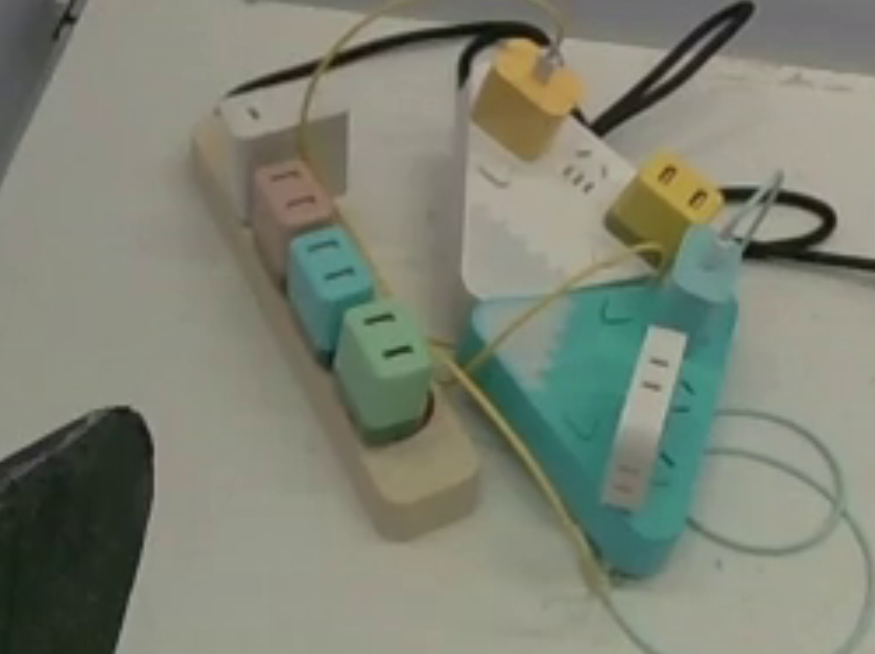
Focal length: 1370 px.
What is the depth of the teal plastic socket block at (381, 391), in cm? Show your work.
Actual span: about 5.7 cm
Opposite edges: (381, 302), (381, 442)
Span in pixels = 442 - 302 = 140 px
Depth = focal length * actual span / span in pixels = 1370 * 5.7 / 140 = 55.8 cm
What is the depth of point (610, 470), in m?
0.527
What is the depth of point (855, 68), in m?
0.849
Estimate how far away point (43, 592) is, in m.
0.119
